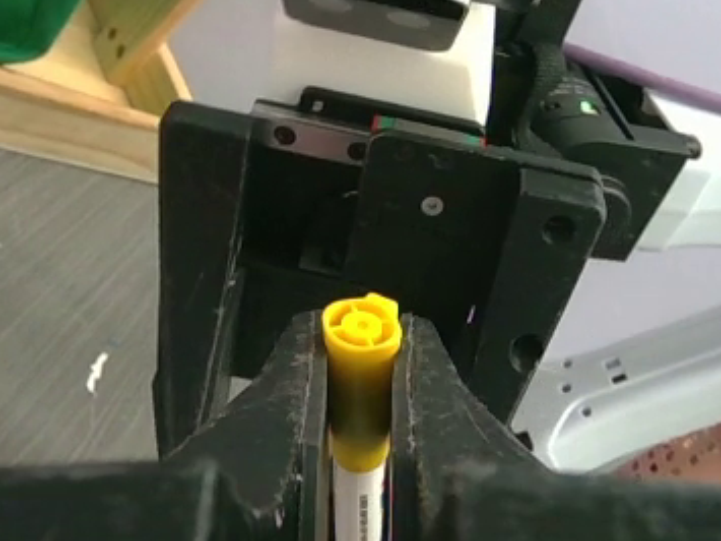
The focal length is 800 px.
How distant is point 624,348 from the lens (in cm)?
46.0

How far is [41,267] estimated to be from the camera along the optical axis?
474 mm

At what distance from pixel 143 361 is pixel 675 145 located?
13.16 inches

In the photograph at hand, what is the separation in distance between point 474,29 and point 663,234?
0.17 m

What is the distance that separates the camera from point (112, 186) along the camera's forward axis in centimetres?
57.2

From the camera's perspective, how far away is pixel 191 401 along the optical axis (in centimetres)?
20.0

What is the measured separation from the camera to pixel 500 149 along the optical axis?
19.6cm

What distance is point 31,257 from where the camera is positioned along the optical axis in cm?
47.2

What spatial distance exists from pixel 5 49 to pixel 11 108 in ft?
0.12

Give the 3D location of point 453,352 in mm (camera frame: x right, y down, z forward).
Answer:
(25, 22, 216)

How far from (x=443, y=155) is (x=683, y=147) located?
5.98 inches

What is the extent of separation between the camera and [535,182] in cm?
19.1

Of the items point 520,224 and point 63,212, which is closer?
point 520,224

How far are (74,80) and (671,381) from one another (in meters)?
0.47

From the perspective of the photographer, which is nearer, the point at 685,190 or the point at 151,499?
the point at 151,499

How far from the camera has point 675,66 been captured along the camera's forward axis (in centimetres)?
64.8

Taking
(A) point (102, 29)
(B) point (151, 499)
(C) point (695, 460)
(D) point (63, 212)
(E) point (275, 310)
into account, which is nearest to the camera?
(B) point (151, 499)

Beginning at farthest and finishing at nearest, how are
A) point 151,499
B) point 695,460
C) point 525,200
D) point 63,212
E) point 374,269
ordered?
point 695,460
point 63,212
point 374,269
point 525,200
point 151,499

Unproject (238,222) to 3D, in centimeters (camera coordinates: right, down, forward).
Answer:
(-3.0, -1.2, 19.6)

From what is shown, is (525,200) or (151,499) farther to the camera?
(525,200)

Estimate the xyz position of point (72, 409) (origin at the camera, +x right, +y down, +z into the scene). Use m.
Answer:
(-0.155, 0.075, 0.430)

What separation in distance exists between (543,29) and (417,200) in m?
0.11

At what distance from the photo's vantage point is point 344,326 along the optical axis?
125 mm
